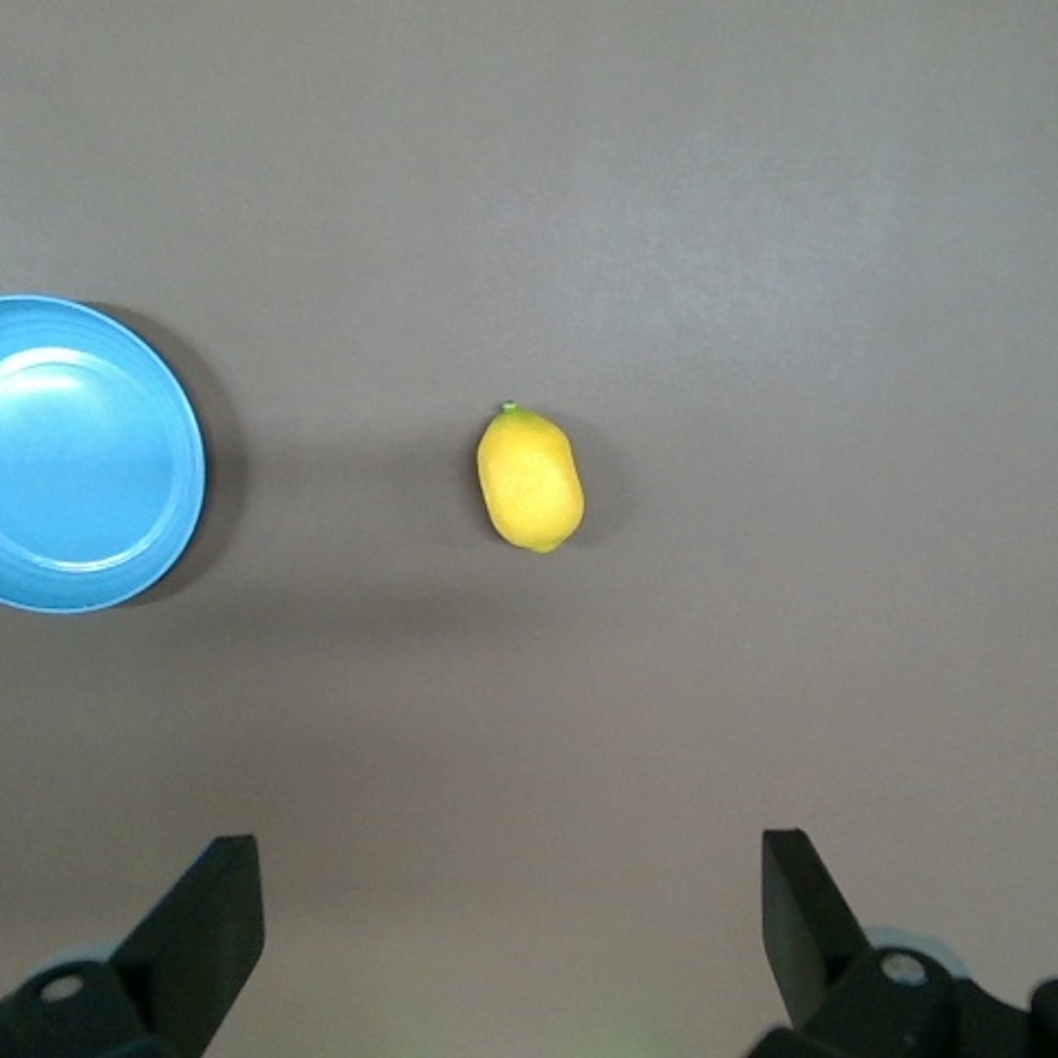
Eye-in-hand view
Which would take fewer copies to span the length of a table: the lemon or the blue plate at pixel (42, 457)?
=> the blue plate
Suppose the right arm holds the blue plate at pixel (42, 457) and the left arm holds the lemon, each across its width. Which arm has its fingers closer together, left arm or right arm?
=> left arm
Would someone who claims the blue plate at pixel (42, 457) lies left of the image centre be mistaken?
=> no
